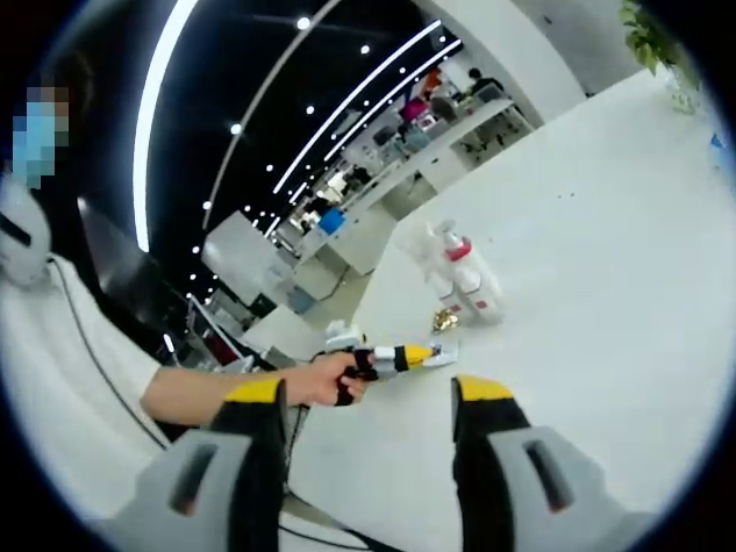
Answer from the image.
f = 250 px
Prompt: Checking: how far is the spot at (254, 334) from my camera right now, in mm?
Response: 2185 millimetres.

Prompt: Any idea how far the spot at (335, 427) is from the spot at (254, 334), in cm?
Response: 206.2 centimetres.

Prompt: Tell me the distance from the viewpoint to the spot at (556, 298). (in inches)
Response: 10.8 inches.

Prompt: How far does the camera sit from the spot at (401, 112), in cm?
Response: 411.6 centimetres.

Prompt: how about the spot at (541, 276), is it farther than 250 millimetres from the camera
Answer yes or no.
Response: Yes.

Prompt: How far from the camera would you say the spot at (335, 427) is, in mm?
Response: 437 millimetres.

